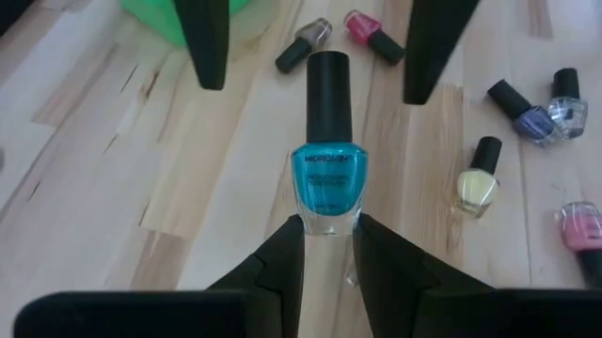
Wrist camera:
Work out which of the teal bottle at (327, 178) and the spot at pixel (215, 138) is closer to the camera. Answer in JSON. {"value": "teal bottle at (327, 178)"}
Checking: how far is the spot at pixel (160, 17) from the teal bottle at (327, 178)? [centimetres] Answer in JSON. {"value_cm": 20.9}
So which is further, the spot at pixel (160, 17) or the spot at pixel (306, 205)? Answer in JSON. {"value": "spot at pixel (160, 17)"}
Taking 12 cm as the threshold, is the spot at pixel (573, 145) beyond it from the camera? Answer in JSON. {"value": true}
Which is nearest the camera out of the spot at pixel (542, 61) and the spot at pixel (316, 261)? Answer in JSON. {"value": "spot at pixel (316, 261)"}
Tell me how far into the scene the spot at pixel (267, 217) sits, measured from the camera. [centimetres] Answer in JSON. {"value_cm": 20.9}
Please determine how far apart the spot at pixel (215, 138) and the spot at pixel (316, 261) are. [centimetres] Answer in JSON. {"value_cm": 11.8}
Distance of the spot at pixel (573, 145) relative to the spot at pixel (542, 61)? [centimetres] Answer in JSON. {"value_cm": 9.0}
